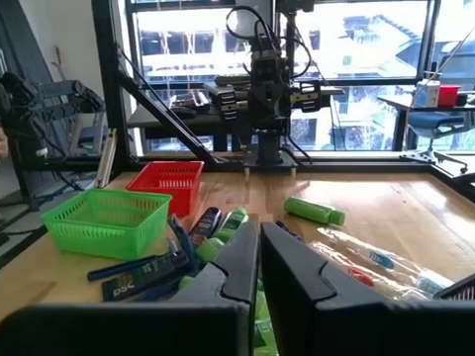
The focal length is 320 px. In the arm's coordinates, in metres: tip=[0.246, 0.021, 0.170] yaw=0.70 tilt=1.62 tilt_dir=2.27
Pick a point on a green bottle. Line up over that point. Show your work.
Green bottle: at (315, 212)
Spot straight below the gripper: below the picture
Offset right in the picture ≈ 0.117 m
Offset up in the picture ≈ 0.373 m
Picture right, in the arm's axes = (cos(yaw), sin(yaw)) = (cos(0.70), sin(0.70)) = (0.765, 0.644)
Picture up, in the arm's axes = (-sin(yaw), cos(yaw)) = (-0.644, 0.765)
Move = offset right × picture right + offset up × picture up = 0.117 × (0.765, 0.644) + 0.373 × (-0.644, 0.765) = (-0.151, 0.361) m
Goal = tip + move = (0.246, 0.021) + (-0.151, 0.361) = (0.095, 0.382) m
Length of the move = √((-0.151)² + 0.361²) = 0.391 m
Lined up before the move (within 0.02 m)? 0.391 ≥ 0.02, so no
